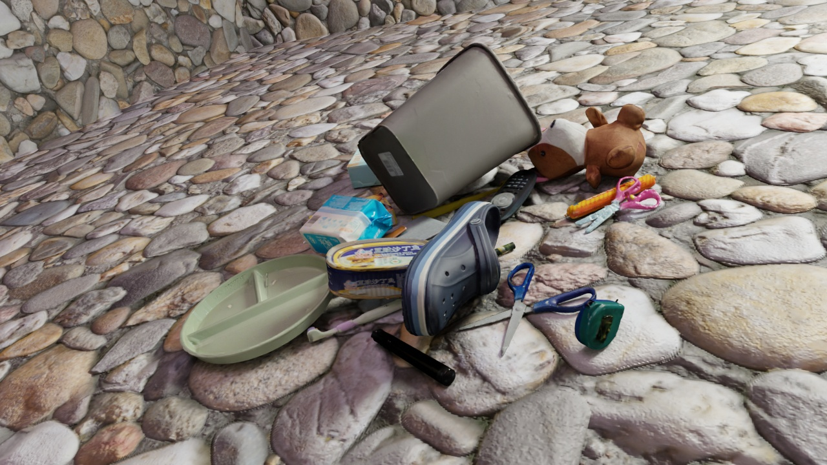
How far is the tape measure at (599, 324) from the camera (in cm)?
62.8
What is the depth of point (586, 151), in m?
0.907
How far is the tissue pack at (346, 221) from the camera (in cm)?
91.0
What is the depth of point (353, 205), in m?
1.004
